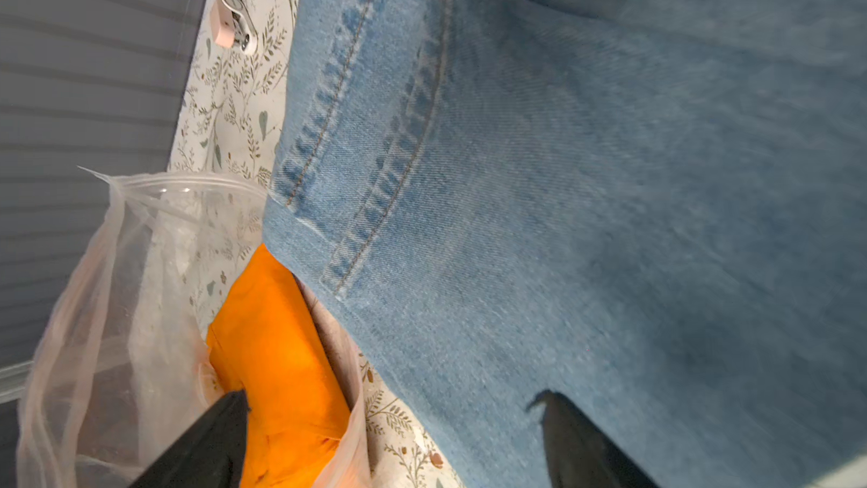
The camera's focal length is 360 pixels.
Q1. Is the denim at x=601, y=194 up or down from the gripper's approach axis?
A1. up

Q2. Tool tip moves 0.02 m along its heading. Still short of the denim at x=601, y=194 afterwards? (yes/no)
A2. yes

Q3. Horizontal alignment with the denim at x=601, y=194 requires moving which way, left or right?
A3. right

